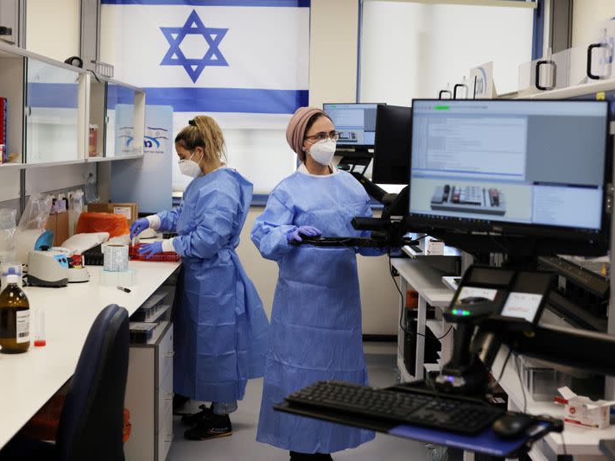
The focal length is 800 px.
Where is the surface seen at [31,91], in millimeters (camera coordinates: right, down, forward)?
(-1036, -521, 3009)

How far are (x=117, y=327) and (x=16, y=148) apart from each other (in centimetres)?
136

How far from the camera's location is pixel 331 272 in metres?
2.98

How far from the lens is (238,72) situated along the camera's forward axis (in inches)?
214

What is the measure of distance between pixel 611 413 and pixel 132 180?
145 inches

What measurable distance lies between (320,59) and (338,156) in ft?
2.25

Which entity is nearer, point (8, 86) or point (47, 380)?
point (47, 380)

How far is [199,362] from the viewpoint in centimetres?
363

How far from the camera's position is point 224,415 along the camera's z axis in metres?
3.72

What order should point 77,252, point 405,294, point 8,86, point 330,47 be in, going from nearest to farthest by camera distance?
point 8,86 < point 77,252 < point 405,294 < point 330,47

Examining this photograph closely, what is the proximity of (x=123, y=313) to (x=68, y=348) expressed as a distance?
523mm

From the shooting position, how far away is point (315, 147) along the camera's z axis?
3012 mm

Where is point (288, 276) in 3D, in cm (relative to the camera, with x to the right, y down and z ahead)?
(-7, 18, 304)

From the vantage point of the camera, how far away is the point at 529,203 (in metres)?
1.74

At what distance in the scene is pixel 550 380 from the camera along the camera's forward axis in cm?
190

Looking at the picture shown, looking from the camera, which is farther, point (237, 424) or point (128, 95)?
point (128, 95)

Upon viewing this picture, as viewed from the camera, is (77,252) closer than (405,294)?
Yes

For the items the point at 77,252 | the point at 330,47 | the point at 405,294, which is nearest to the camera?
the point at 77,252

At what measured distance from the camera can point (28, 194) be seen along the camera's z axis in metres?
3.74

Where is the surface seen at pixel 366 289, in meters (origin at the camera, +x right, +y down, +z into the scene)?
(0.40, 0.40, 5.46)

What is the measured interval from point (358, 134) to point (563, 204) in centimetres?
335

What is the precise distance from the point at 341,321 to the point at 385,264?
97.0 inches

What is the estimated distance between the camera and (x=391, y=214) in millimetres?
2383
